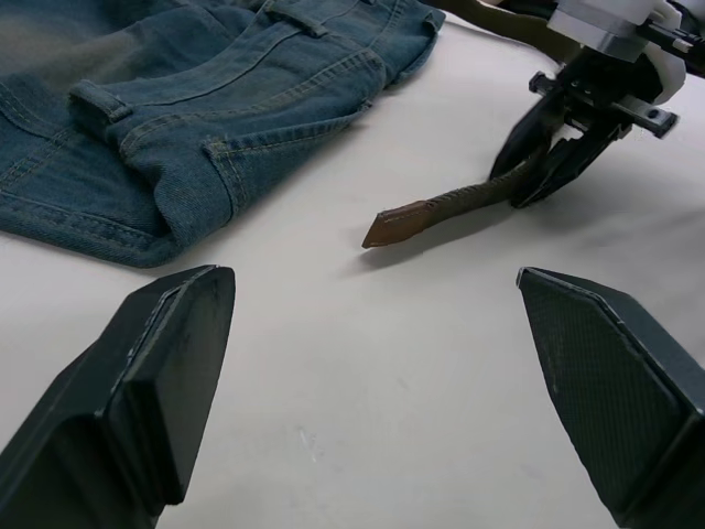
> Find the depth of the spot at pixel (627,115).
The spot at pixel (627,115) sits about 23.6 cm away.
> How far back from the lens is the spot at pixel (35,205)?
Somewhere near 20.9 cm.
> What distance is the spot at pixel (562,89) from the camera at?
It's 25.1 cm away.
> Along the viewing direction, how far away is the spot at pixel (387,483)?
14.4 cm.
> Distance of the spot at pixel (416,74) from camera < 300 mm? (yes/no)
no
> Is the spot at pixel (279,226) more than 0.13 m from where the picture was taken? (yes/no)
yes
